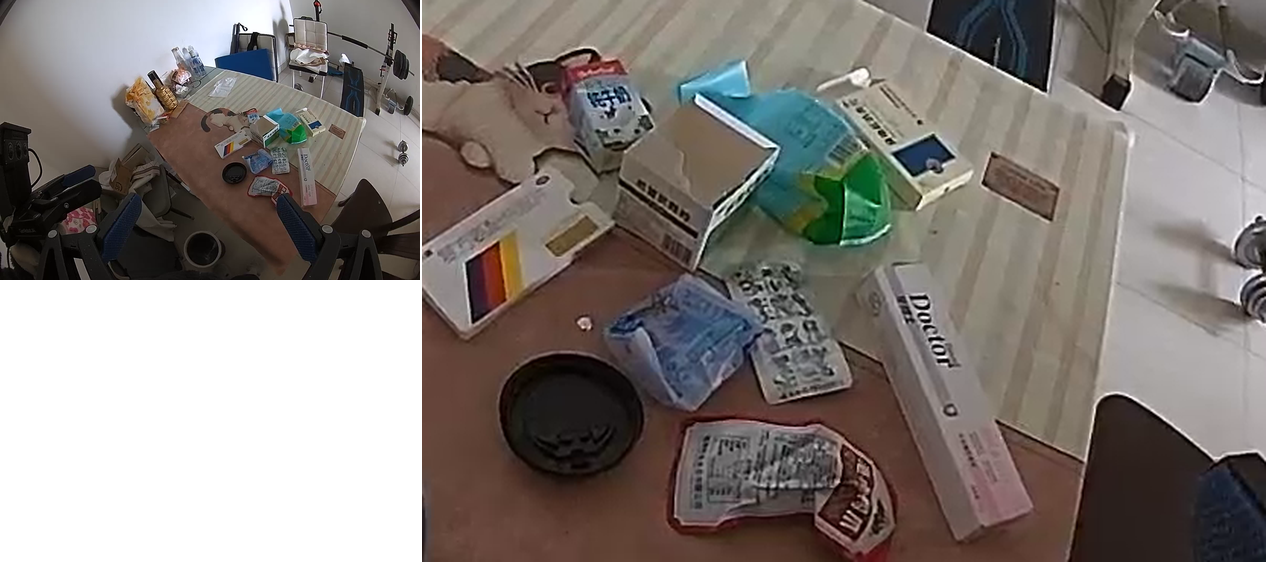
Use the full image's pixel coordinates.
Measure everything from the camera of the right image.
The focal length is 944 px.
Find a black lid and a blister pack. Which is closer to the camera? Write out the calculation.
Black lid: pixel (570, 415), depth ≈ 57.4 cm
Blister pack: pixel (790, 347), depth ≈ 66.3 cm
Compare the depths: 57.4 < 66.3
Closer: black lid
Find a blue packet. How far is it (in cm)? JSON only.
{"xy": [687, 339], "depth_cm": 62.7}
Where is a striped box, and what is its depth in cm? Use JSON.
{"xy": [502, 255], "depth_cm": 63.5}
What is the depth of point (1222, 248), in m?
1.95
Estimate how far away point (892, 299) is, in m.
0.69
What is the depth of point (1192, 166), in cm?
210.7
